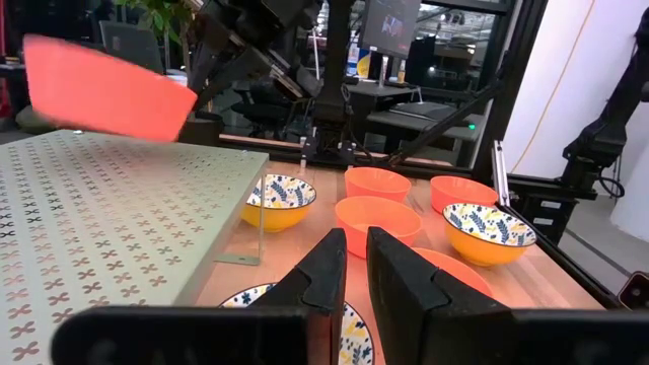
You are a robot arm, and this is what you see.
(1) How far in the gripper's pointing direction does the patterned bowl at (357, 346) lie beyond the fingertips, in inches?
Solution: 3.3
